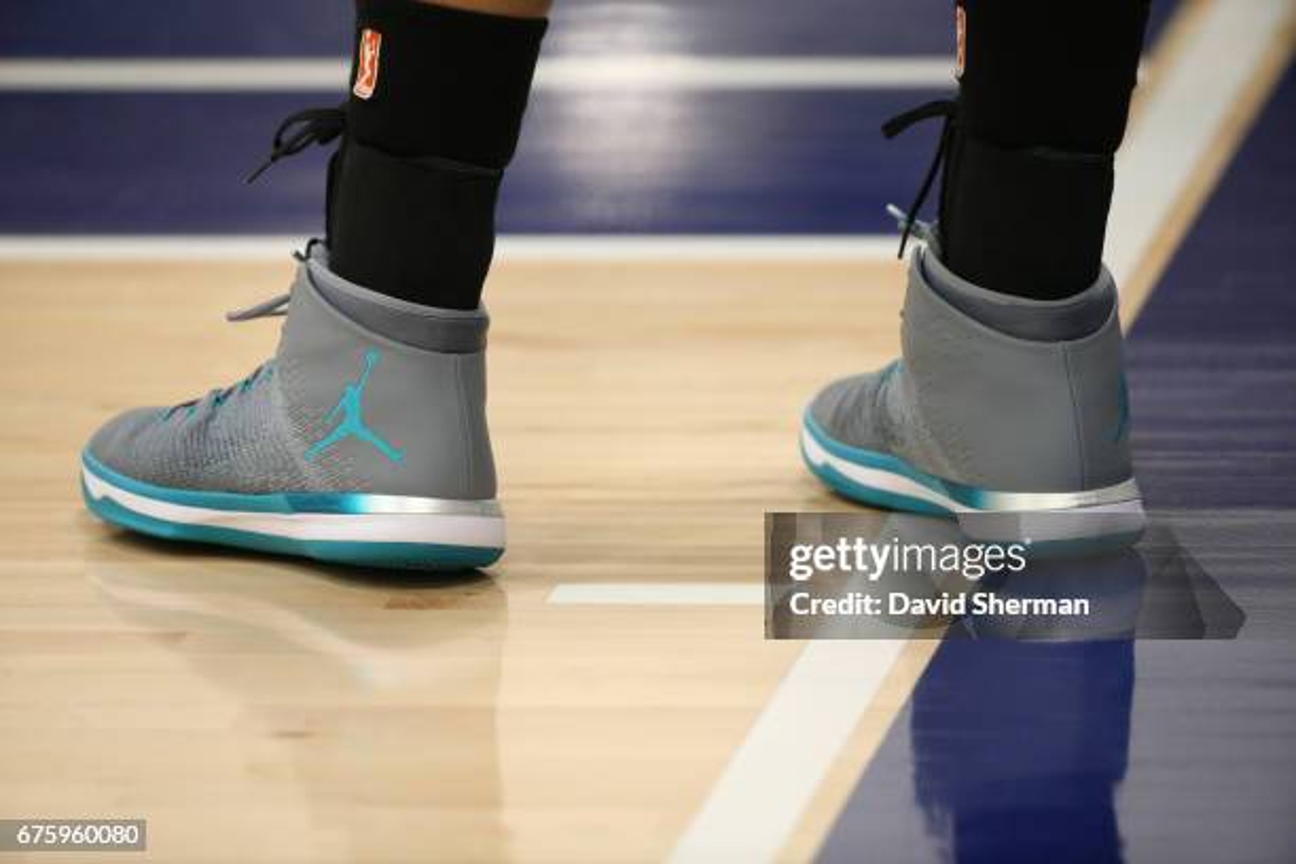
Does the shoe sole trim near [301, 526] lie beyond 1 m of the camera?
Yes.

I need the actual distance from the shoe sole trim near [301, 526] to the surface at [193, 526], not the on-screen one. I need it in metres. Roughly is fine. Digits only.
0.1

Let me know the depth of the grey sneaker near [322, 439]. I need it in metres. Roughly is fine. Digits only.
2.3

